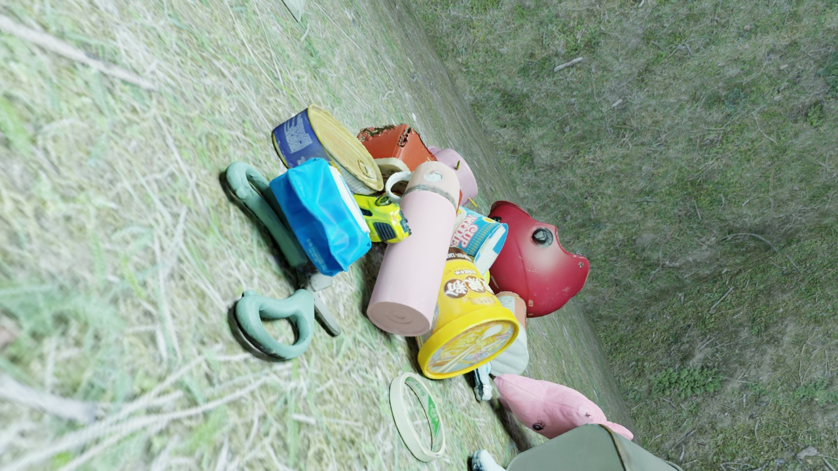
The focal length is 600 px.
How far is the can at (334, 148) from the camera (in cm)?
64.6
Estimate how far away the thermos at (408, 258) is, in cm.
64.7
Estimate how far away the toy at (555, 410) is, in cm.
82.3
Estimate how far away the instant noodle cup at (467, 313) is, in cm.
68.8
